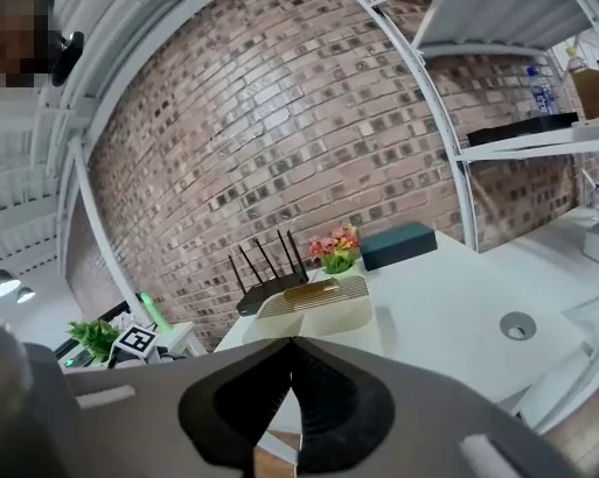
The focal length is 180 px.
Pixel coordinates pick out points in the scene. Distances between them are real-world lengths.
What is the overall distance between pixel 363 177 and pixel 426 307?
47.5 centimetres

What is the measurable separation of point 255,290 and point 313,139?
62.1cm

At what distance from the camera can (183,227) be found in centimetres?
85.8

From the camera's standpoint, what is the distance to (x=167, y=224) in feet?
2.895

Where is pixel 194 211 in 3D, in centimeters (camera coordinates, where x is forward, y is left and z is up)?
(81.2, 52.8, 14.5)

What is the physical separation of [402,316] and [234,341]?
1.522 feet

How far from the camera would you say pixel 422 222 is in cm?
59.7

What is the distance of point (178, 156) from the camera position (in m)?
0.749

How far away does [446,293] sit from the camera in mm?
305

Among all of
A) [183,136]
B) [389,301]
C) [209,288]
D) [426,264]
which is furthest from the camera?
[209,288]

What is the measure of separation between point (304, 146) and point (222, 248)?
59.8cm

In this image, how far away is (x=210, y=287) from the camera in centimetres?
92.8

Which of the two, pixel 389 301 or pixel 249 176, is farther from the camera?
pixel 249 176

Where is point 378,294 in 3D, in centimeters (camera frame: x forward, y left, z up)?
(41.3, -20.2, -13.8)

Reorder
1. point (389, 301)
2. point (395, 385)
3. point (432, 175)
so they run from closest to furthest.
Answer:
point (395, 385) < point (389, 301) < point (432, 175)

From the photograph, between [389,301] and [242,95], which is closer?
[389,301]

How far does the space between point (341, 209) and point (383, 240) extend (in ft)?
0.642

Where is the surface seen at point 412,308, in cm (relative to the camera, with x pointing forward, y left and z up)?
(31.8, -23.9, -14.2)

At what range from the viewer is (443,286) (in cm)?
32.8

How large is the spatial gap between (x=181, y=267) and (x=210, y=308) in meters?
0.312

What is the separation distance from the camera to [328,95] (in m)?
0.551

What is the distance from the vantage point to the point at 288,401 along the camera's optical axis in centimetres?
23.0

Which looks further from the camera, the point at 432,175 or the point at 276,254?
the point at 276,254
